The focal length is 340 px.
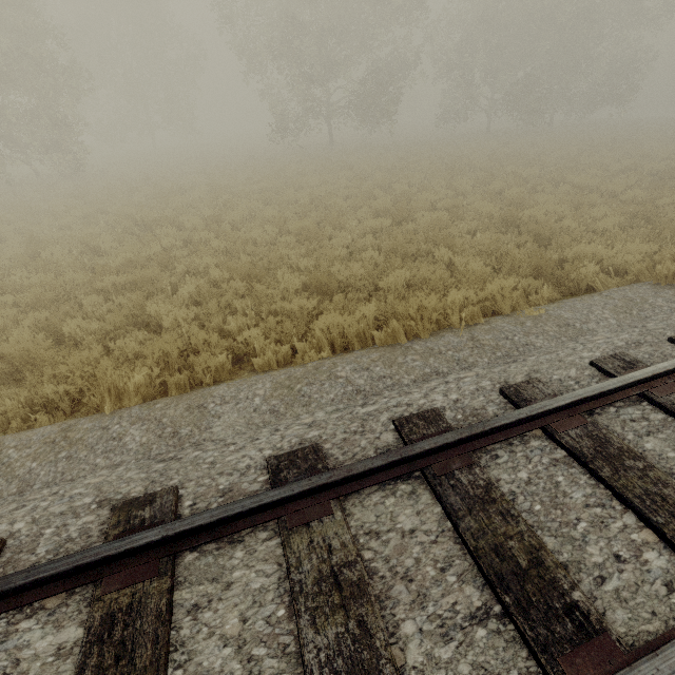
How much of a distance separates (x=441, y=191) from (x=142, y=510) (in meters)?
13.8

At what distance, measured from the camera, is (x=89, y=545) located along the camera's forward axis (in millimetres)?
2484

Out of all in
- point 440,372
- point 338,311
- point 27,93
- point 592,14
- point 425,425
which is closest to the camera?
point 425,425

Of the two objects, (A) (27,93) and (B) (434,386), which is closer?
(B) (434,386)

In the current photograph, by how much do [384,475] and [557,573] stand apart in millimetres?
1231

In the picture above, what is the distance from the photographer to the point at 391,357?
439 centimetres

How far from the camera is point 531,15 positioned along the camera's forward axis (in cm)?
2573

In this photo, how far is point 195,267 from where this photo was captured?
8.05 metres

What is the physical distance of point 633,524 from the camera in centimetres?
239

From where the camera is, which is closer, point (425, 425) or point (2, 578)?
point (2, 578)

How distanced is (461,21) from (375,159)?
20.7m

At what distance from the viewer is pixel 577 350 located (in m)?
4.10

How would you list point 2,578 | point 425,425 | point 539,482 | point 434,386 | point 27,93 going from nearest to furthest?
1. point 2,578
2. point 539,482
3. point 425,425
4. point 434,386
5. point 27,93

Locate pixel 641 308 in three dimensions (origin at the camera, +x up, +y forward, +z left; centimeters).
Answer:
(43, 503, -454)

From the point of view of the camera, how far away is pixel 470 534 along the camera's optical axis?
2.35 meters

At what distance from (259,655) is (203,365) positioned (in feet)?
11.1

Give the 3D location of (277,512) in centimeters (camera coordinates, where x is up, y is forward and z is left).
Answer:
(-131, 253, 45)

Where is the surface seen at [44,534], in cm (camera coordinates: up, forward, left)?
(-150, 257, 223)

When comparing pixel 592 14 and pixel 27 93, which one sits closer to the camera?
pixel 27 93

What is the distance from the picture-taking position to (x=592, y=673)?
5.73 ft

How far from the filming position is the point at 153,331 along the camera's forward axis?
6.28 m
